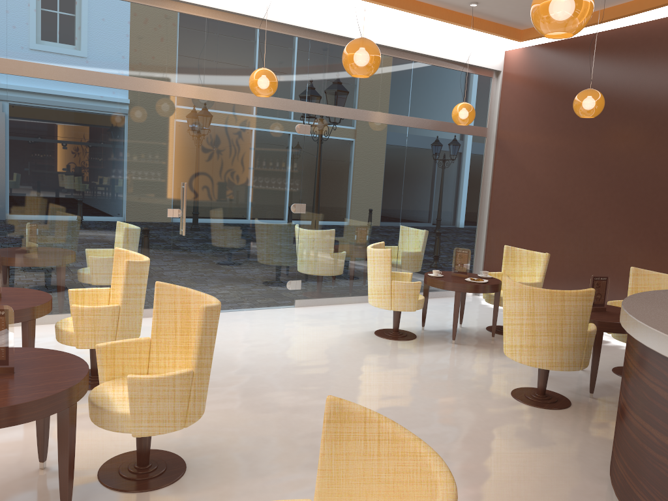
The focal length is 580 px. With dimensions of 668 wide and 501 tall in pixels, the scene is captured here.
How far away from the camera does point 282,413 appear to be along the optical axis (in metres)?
4.18

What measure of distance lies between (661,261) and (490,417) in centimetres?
364

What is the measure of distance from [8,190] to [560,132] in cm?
679

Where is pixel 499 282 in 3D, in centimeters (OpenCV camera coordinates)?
(186, 36, 651)

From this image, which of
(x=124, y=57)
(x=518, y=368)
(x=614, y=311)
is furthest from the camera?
(x=124, y=57)

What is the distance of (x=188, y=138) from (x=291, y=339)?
2.55 meters

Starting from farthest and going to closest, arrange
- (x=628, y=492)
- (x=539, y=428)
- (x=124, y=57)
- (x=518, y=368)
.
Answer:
(x=124, y=57)
(x=518, y=368)
(x=539, y=428)
(x=628, y=492)

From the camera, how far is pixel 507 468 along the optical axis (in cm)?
359

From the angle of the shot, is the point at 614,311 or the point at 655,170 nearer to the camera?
the point at 614,311

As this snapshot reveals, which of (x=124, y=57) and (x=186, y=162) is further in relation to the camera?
(x=186, y=162)

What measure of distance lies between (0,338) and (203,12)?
15.7 ft

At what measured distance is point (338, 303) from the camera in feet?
26.1

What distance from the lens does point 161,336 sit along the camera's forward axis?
3516 mm

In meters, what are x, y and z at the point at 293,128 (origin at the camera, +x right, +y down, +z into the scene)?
(-0.51, -1.53, 7.22)

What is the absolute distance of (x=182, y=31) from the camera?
6362 millimetres

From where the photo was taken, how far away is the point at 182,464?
3.36 meters

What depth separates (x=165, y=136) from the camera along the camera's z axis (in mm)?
6425

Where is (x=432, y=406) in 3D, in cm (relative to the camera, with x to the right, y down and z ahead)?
(76, 122, 451)

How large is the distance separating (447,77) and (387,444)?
24.6 feet

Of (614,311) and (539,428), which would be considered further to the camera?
(614,311)

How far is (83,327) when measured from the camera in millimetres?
4210

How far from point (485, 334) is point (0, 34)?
597 centimetres

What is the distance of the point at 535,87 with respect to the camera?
27.3 ft
